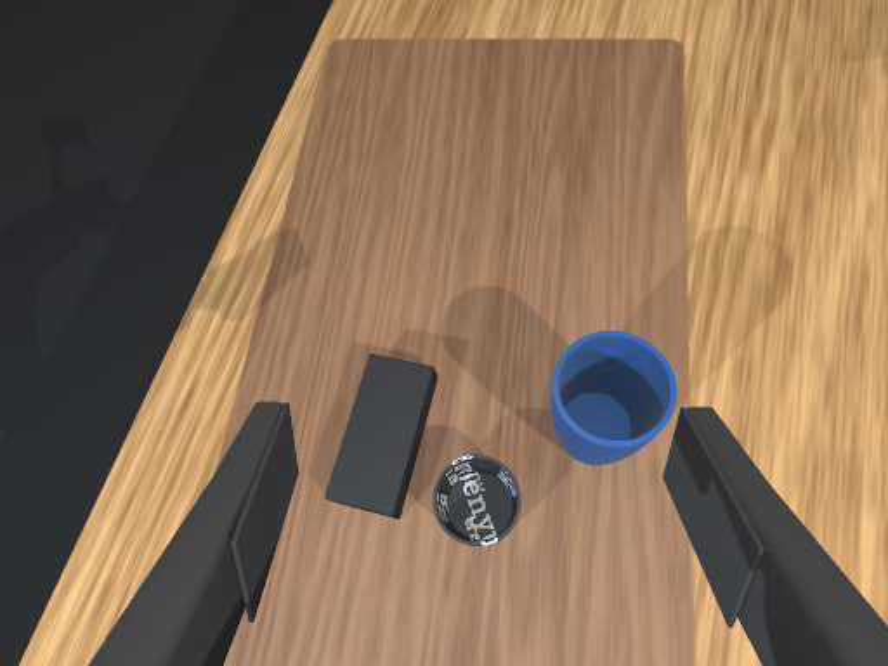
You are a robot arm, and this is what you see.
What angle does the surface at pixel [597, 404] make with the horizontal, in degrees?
0°

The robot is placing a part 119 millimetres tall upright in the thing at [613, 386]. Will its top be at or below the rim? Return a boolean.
False

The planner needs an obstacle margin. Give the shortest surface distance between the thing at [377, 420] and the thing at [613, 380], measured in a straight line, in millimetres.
79 millimetres

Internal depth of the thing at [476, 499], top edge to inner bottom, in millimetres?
33 millimetres

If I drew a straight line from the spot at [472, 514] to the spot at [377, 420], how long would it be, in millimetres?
83 millimetres

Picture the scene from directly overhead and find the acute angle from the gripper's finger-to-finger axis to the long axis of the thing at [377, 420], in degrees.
76°

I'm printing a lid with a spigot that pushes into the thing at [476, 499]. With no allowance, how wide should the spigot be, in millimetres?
47 millimetres

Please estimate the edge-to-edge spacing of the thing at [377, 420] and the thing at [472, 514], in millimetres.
22 millimetres

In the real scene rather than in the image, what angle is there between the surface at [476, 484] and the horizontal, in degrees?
1°

